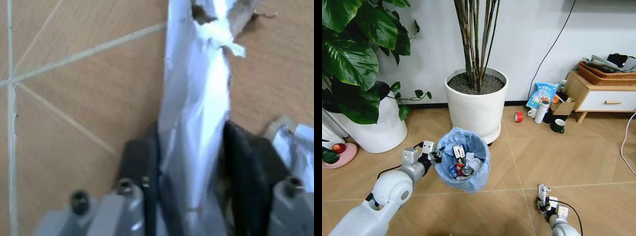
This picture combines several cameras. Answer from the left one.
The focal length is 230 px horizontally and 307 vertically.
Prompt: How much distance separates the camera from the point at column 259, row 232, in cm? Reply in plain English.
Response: Relative to the camera, the point at column 259, row 232 sits at a depth of 8.6 centimetres.

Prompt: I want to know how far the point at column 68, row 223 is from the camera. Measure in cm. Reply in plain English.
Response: Looking through the camera, the point at column 68, row 223 is about 8.0 centimetres away.

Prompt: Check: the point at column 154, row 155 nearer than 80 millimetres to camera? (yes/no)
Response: No.

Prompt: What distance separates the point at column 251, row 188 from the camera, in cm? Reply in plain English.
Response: The point at column 251, row 188 has a depth from the camera of 9.3 centimetres.

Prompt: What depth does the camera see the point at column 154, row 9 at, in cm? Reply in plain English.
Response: The distance from the camera to the point at column 154, row 9 is 17.1 centimetres.

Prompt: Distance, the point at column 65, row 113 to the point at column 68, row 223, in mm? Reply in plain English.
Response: Straight-line distance, the point at column 65, row 113 to the point at column 68, row 223: 83 millimetres.

